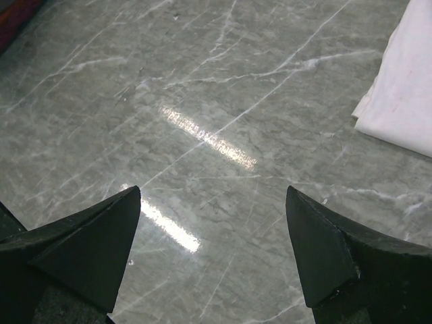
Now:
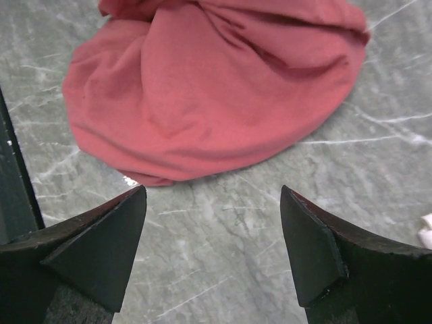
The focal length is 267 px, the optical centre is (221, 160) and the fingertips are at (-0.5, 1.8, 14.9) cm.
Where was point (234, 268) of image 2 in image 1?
[234, 246]
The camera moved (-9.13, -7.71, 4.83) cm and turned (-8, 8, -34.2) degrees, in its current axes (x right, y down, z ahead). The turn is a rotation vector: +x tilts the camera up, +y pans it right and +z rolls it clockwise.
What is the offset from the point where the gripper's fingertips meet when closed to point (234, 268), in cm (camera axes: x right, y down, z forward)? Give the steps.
Match in image 1: (234, 246)
Lens distortion: small
Corrected for the turn = (234, 246) rotated by (8, -8, 34.2) degrees = (160, 191)
Parallax in y = 191 - 268 = -77 px
Pixels from centre = 191 - 160 = 31 px
Depth = (focal length · move down - pixels from centre · move ahead) / parallax = (267 · (-7.71) - 31 · 4.83) / (-77) = (-2058.57 - 149.73) / (-77) = -2208.3 / (-77) = 28.7 cm
Right of the camera = (x - centre x) · depth / focal length = (234 - 221) · 28.7 / 267 = 1.4 cm
Down from the camera = (y - centre y) · depth / focal length = (268 - 160) · 28.7 / 267 = 11.6 cm
Offset = (right, down, depth) - fingertips = (1.4, 11.6, 28.7) - (-0.5, 1.8, 14.9) = (1.9, 9.8, 13.8) cm
Is that point where the fingertips would close? no
